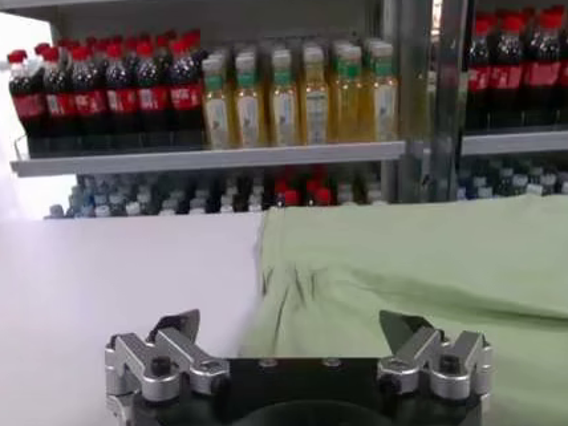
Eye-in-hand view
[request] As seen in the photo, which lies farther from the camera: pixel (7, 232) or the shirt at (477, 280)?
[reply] pixel (7, 232)
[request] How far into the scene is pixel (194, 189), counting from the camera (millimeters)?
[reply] roughly 1203 mm
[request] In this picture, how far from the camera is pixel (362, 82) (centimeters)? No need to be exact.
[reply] roughly 95 cm
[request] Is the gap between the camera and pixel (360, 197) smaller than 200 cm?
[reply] yes
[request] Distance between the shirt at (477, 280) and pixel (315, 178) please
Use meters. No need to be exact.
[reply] roughly 0.80 m
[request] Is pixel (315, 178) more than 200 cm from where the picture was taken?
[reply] no
